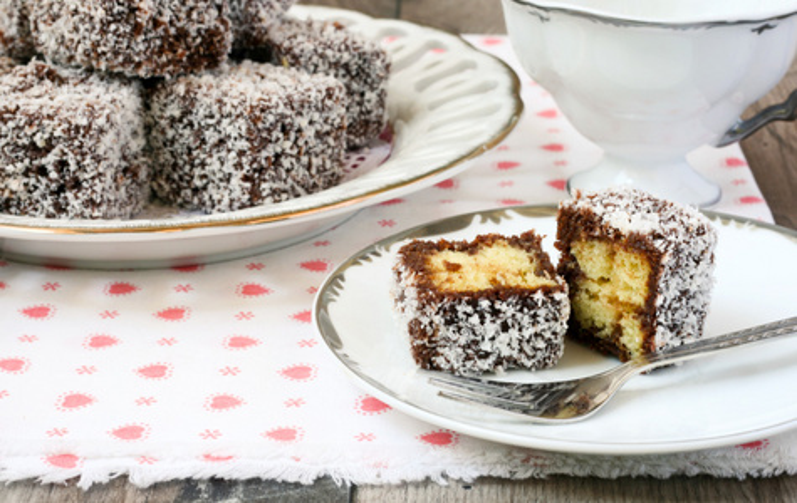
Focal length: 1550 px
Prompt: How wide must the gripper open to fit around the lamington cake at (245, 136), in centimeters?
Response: Approx. 4.7 cm

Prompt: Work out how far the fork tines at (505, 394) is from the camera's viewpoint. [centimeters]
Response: Approx. 39.8 cm

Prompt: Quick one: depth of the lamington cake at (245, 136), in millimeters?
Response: Approx. 502 mm

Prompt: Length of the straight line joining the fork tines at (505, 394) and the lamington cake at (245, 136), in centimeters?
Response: Approx. 14.9 cm

